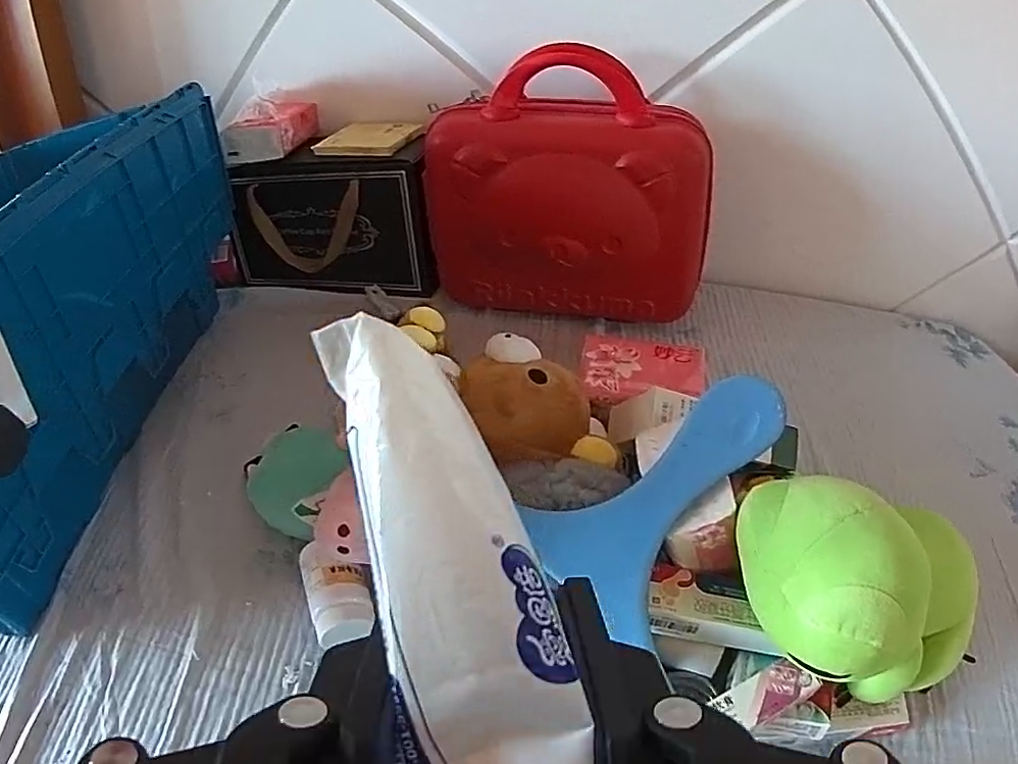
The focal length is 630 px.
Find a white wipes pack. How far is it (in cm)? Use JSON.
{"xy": [493, 722], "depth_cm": 7.8}
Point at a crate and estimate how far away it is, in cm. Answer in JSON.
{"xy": [90, 270], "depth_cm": 44.5}
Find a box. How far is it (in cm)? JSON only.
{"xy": [334, 224], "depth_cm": 70.6}
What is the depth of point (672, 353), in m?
0.572
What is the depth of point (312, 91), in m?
0.713
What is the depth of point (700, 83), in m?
0.600
